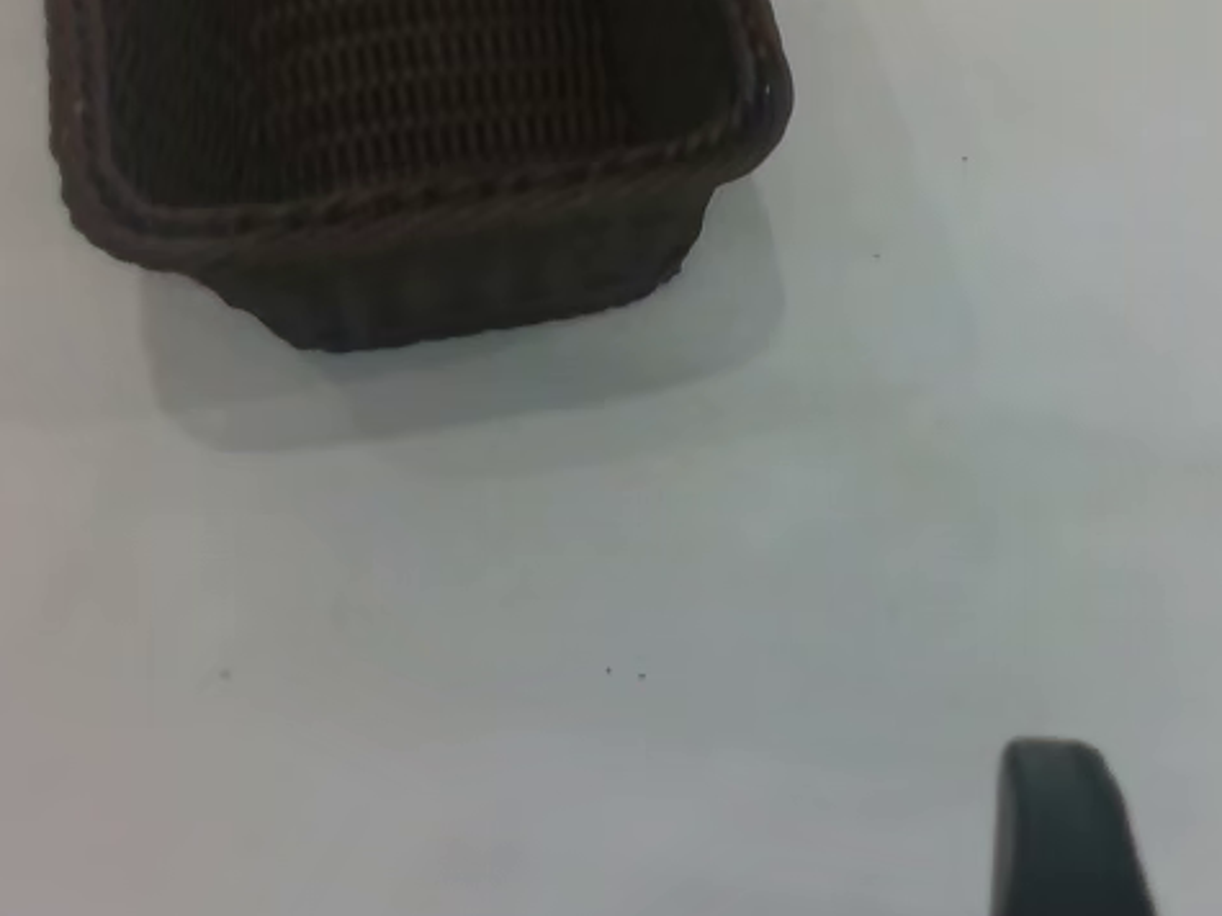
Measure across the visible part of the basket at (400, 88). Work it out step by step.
Physical span ≈ 19.7 cm
Edge pixels: (52, 91), (791, 91)
Span in the image = 791 - 52 = 739 px
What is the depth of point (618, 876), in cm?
43.1
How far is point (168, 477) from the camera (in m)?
0.48
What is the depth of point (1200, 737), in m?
0.47
